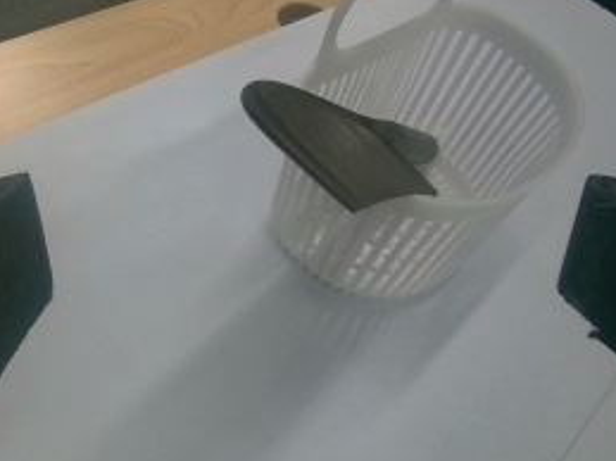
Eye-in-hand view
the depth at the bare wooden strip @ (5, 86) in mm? 314 mm
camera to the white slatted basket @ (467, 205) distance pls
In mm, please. 183 mm
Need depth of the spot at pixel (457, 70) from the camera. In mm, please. 282 mm
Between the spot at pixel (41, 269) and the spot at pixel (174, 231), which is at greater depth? the spot at pixel (174, 231)
